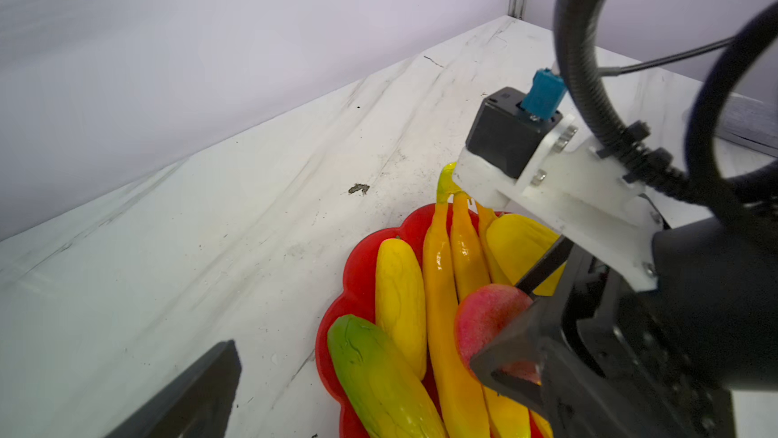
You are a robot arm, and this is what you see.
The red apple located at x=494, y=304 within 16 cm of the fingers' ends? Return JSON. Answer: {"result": true}
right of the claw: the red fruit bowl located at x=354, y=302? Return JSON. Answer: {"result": false}
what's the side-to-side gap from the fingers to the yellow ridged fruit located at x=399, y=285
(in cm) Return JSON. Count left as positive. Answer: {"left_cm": -1.1}
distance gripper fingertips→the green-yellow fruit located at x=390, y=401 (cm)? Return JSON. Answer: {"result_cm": 15.0}
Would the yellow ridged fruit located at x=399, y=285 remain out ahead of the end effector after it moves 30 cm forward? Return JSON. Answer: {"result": false}
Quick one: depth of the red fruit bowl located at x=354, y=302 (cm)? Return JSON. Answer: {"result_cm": 29.5}
